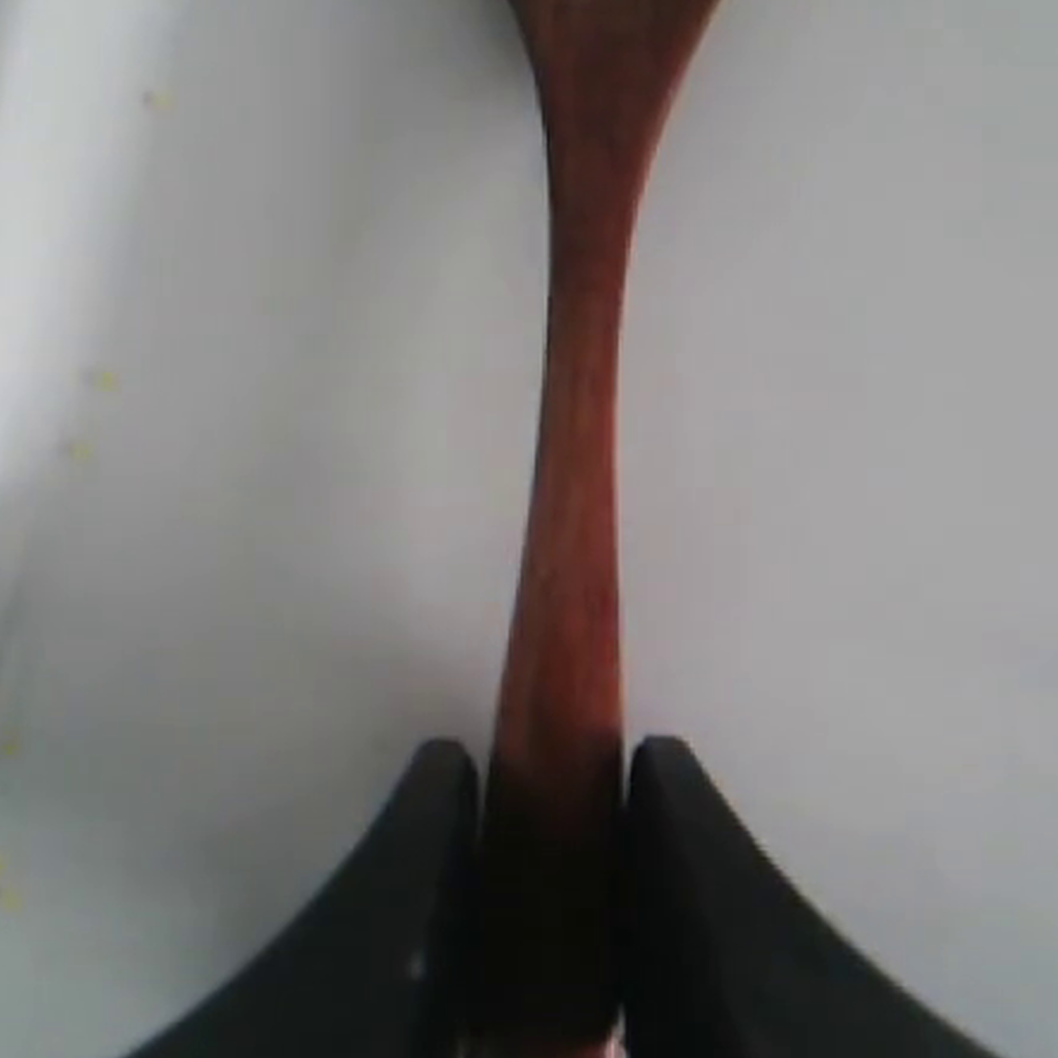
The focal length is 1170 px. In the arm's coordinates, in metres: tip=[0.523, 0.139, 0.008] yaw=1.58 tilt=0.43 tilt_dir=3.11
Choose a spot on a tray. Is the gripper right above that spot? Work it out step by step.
Tray: at (994, 469)
Going straight down, the gripper lands at: (550, 826)
Gap right in the image ≈ 0.051 m
Gap up in the image ≈ 0.039 m
Image right, in the arm's axes = (cos(yaw), sin(yaw)) = (cos(1.58), sin(1.58)) = (-0.009, 1.000)
Image up, in the arm's axes = (-sin(yaw), cos(yaw)) = (-1.000, -0.009)
Move = gap right * image right + gap up * image up = 0.051 * (-0.009, 1.000) + 0.039 * (-1.000, -0.009) = (-0.039, 0.051) m
New position = tip + move = (0.523, 0.139) + (-0.039, 0.051) = (0.484, 0.190) m
Distance to move = sqrt((-0.039)^2 + 0.051^2) = 0.064 m
Lined up (within 0.02 m)? 0.064 >= 0.02, so no
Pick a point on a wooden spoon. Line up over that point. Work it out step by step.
Wooden spoon: at (564, 540)
Going straight down, the gripper lands at: (550, 826)
Gap right in the image ≈ 0.000 m
Gap up in the image ≈ 0.028 m
Image right, in the arm's axes = (cos(yaw), sin(yaw)) = (cos(1.58), sin(1.58)) = (-0.009, 1.000)
Image up, in the arm's axes = (-sin(yaw), cos(yaw)) = (-1.000, -0.009)
Move = gap right * image right + gap up * image up = 0.000 * (-0.009, 1.000) + 0.028 * (-1.000, -0.009) = (-0.028, 0.000) m
New position = tip + move = (0.523, 0.139) + (-0.028, 0.000) = (0.495, 0.139) m
Distance to move = sqrt((-0.028)^2 + 0.000^2) = 0.028 m
Lined up before moving (within 0.02 m)? 0.028 >= 0.02, so no
